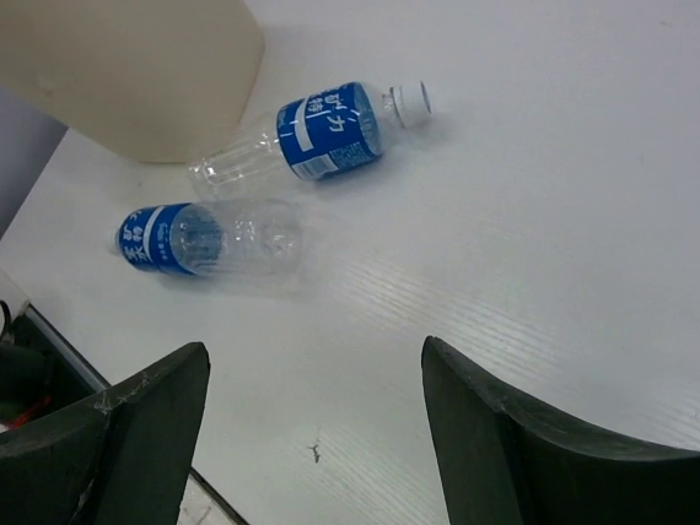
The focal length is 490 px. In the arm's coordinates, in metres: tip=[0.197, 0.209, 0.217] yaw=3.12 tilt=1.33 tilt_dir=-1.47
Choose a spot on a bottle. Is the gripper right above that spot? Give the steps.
Bottle: at (335, 130)
Going straight down, the gripper lands at: (469, 430)
Gap right in the picture ≈ -0.056 m
Gap up in the picture ≈ 0.215 m
Picture right, in the arm's axes = (cos(yaw), sin(yaw)) = (cos(3.12), sin(3.12)) = (-1.000, 0.022)
Picture up, in the arm's axes = (-sin(yaw), cos(yaw)) = (-0.022, -1.000)
Move = gap right × picture right + gap up × picture up = -0.056 × (-1.000, 0.022) + 0.215 × (-0.022, -1.000) = (0.051, -0.216) m
Goal = tip + move = (0.197, 0.209) + (0.051, -0.216) = (0.248, -0.007) m
Distance to move = √(0.051² + (-0.216)²) = 0.222 m
Lined up (within 0.02 m)? 0.222 ≥ 0.02, so no
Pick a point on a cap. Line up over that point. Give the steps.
Cap: at (412, 102)
Going straight down, the gripper lands at: (469, 430)
Gap right in the picture ≈ -0.001 m
Gap up in the picture ≈ 0.235 m
Picture right, in the arm's axes = (cos(yaw), sin(yaw)) = (cos(3.12), sin(3.12)) = (-1.000, 0.022)
Picture up, in the arm's axes = (-sin(yaw), cos(yaw)) = (-0.022, -1.000)
Move = gap right × picture right + gap up × picture up = -0.001 × (-1.000, 0.022) + 0.235 × (-0.022, -1.000) = (-0.004, -0.235) m
Goal = tip + move = (0.197, 0.209) + (-0.004, -0.235) = (0.193, -0.026) m
Distance to move = √((-0.004)² + (-0.235)²) = 0.235 m
Lined up to begin with (within 0.02 m)? 0.235 ≥ 0.02, so no
